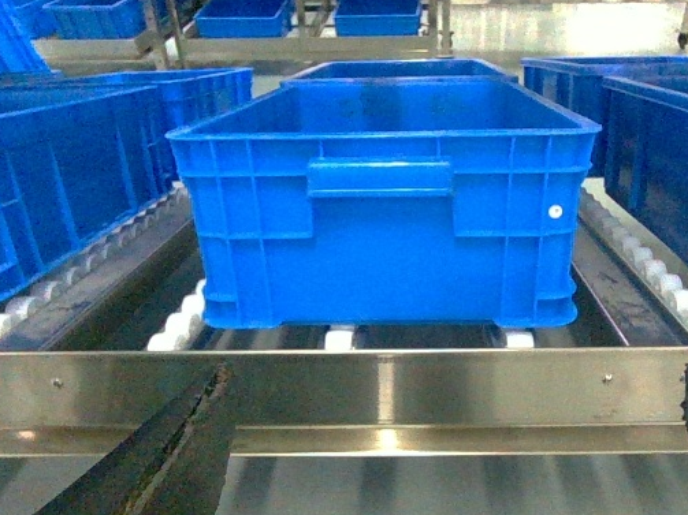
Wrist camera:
Is the large blue crate seen at (385, 200) located on the left relative to the gripper in this image? (yes/no)
Answer:
yes
how much further forward from the jaw tips to the large blue crate seen at (385, 200)
Give it in mm.
Answer:
286 millimeters
